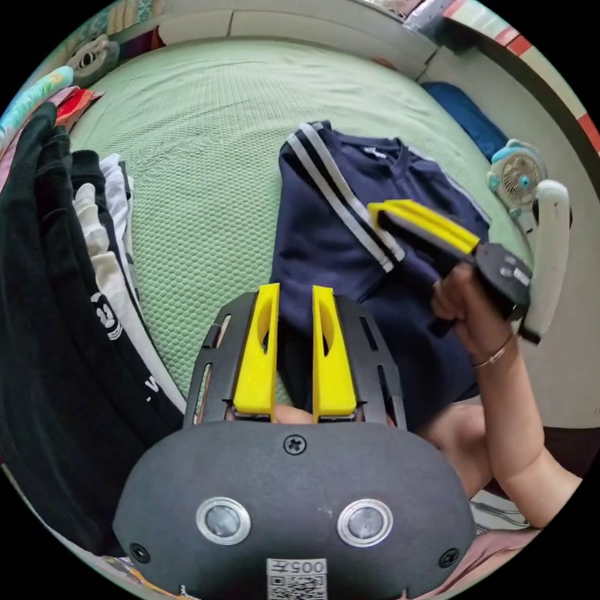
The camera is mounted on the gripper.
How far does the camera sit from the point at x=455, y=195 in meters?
0.340 m
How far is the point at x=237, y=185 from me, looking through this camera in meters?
0.243 m
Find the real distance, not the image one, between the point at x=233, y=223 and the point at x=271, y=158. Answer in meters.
0.142 m
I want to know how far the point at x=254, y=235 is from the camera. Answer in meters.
0.240 m
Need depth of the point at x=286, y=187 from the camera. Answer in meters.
0.246 m
